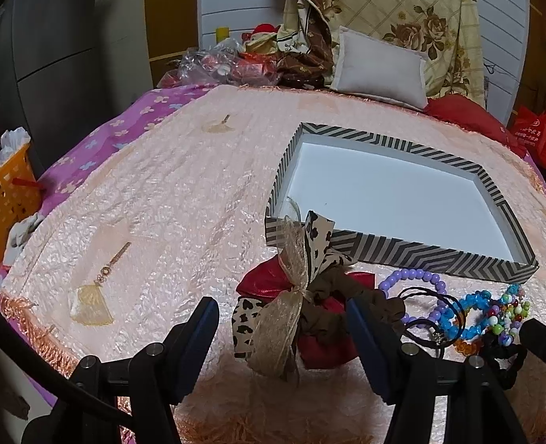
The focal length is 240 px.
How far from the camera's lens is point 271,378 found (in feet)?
0.46

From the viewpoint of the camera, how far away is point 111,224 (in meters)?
0.25

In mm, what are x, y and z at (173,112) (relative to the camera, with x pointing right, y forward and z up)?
(-253, 537, 280)

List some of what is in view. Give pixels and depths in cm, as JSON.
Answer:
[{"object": "striped box", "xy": [433, 253], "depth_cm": 18.0}, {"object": "pink bedspread", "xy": [163, 210], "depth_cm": 26.9}]

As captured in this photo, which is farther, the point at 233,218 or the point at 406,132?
the point at 406,132

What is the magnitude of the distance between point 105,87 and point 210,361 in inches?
72.58

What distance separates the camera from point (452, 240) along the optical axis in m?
0.23

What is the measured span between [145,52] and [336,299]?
1.60 meters

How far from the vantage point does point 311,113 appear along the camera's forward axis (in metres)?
0.50

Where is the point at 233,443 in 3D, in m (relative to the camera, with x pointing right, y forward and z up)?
(-0.027, 0.105, -0.139)

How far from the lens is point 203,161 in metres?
0.35

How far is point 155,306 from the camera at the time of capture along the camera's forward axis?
0.18 metres

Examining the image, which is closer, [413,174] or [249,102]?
[413,174]

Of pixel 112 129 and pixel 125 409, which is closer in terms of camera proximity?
pixel 125 409

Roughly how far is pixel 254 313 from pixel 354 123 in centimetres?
45.0

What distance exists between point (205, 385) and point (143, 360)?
9.9 cm

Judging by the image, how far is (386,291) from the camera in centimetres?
18.6

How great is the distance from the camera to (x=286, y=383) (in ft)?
0.45
